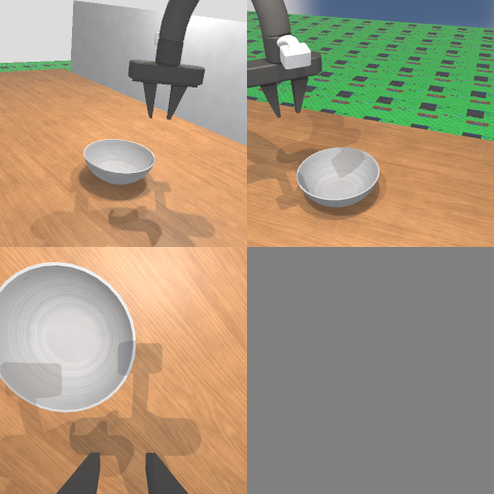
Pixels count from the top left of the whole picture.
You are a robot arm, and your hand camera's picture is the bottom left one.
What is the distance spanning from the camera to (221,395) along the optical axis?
30.8 cm

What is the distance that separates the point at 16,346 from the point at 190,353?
216mm

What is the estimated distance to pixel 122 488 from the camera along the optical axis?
0.349 m

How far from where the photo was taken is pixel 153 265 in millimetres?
264

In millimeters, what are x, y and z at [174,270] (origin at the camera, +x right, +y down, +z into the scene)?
(60, -119, 265)

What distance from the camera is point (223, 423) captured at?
320 mm

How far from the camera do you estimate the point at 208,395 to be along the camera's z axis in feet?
1.011

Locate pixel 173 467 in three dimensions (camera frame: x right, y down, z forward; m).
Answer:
(0.077, 0.149, 0.339)

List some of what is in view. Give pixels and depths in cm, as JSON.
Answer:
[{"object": "bowl", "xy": [60, 337], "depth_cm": 28.2}]

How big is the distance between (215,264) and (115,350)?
0.155 meters

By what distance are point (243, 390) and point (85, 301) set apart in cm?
24.0

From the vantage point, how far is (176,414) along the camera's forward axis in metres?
0.316

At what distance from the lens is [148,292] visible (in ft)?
0.891

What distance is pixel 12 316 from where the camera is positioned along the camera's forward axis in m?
0.250
